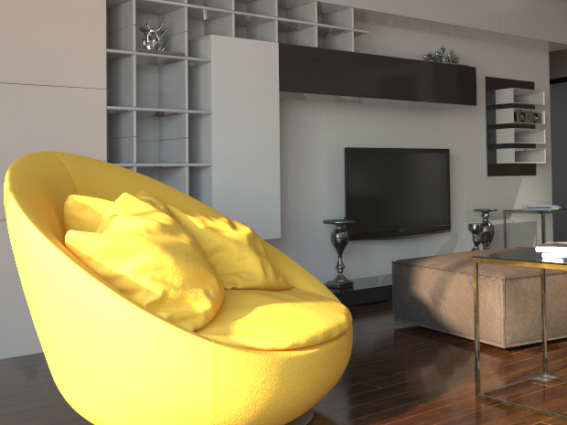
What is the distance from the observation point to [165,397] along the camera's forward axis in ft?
7.97

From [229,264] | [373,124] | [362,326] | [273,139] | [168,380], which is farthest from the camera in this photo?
[373,124]

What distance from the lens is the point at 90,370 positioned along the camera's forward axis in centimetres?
249

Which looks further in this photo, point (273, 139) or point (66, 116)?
point (273, 139)

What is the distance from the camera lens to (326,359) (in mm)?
2764

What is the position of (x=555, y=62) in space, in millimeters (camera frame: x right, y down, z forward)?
(3370, -1866, 9574)

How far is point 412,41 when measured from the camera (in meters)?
6.50

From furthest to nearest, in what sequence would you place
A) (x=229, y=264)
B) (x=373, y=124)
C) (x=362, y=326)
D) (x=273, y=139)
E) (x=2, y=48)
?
(x=373, y=124) → (x=273, y=139) → (x=362, y=326) → (x=2, y=48) → (x=229, y=264)

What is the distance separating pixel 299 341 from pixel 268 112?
2831 mm

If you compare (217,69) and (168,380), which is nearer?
(168,380)

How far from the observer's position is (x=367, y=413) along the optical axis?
3078 millimetres

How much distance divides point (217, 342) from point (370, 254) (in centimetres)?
395

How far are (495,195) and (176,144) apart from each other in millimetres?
3260

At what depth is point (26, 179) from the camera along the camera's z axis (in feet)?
9.38

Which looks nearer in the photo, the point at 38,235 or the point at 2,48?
the point at 38,235

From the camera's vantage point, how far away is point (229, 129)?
16.8 ft

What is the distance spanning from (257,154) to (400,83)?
53.2 inches

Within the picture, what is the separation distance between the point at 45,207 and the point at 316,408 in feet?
4.06

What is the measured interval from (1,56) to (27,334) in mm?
1430

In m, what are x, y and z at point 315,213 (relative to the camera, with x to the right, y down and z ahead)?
(0.23, 0.01, 5.99)

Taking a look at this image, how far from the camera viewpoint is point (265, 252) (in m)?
3.74

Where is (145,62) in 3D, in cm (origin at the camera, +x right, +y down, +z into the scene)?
(-83, -92, 511)

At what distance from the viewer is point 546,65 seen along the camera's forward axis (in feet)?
24.6
